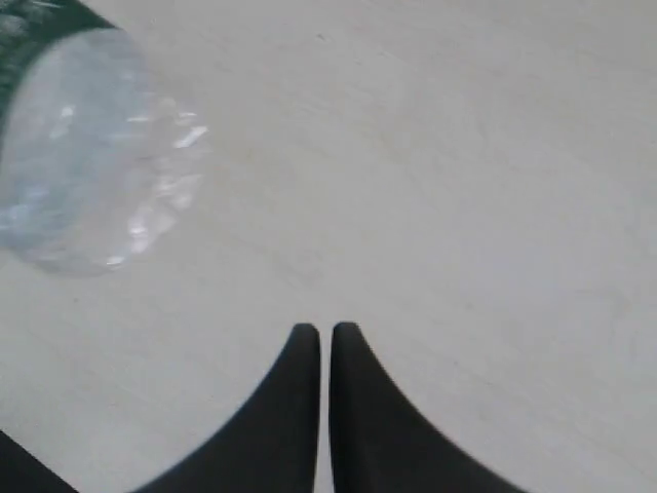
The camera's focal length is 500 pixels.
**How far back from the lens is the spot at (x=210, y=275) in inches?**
approximately 12.0 inches

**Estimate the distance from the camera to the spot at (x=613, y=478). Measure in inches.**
approximately 10.3 inches

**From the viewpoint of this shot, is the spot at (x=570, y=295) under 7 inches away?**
no

